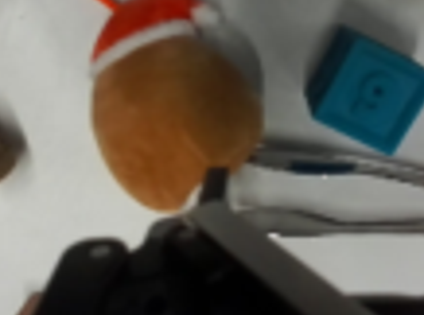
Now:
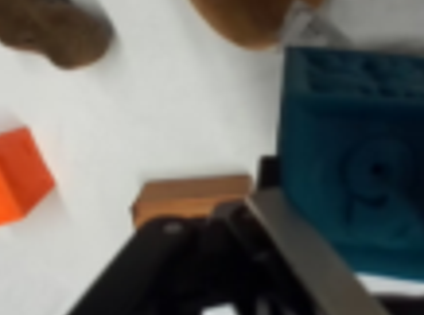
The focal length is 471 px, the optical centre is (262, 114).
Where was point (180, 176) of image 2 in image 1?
hidden
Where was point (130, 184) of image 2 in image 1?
[16, 293]
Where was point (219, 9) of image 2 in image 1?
[126, 178]
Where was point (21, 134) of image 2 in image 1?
out of view
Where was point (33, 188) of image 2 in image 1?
out of view
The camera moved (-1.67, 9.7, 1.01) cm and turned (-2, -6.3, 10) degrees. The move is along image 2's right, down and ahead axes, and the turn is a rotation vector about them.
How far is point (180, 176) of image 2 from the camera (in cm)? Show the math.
Same point in image 1: hidden, so can't triangulate
Depth: about 37.7 cm
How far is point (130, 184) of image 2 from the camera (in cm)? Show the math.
Same point in image 1: (16, 293)
Lens distortion: small
Corrected for the turn = (16, 293) rotated by (2, 6.3, -10) degrees = (112, 300)
Shift in y = 300 - 184 = 116 px
Pixels from centre = 300 - 114 = 186 px
Depth = (focal length * move down - pixels from centre * move ahead) / shift = (471 * 9.7 - 186 * 1.01) / 116 = (4568.7 - 187.86) / 116 = 4380.84 / 116 = 37.8 cm
